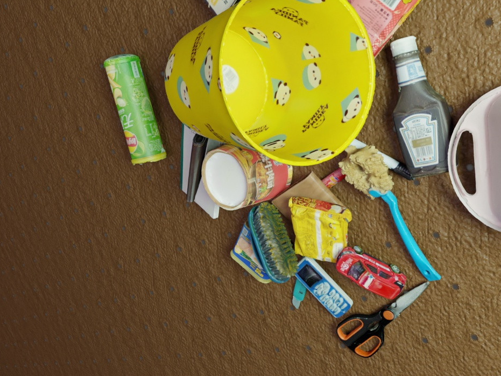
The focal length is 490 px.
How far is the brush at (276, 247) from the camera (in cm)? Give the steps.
Edges: (257, 204), (286, 281)
Real size across the line of sight ≈ 14.4 cm
Size in pixels = √((286 − 257)² + (281 − 204)²) = 82 px
Distance from the camera = focal length × real size / size in pixels = 490 × 14.4 / 82 = 86.0 cm
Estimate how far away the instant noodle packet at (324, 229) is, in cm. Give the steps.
Edges: (319, 200), (319, 260)
Real size across the line of sight ≈ 10.3 cm
Size in pixels = 260 − 200 = 60 px
Distance from the camera = focal length × real size / size in pixels = 490 × 10.3 / 60 = 84.1 cm
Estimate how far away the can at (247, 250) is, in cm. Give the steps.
Edges: (243, 225), (269, 283)
Real size across the line of sight ≈ 12.2 cm
Size in pixels = √((269 − 243)² + (283 − 225)²) = 64 px
Distance from the camera = focal length × real size / size in pixels = 490 × 12.2 / 64 = 93.4 cm
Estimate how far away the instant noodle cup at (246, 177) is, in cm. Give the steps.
Edges: (201, 177), (292, 177)
Real size across the line of sight ≈ 16.2 cm
Size in pixels = 292 − 201 = 91 px
Distance from the camera = focal length × real size / size in pixels = 490 × 16.2 / 91 = 87.2 cm
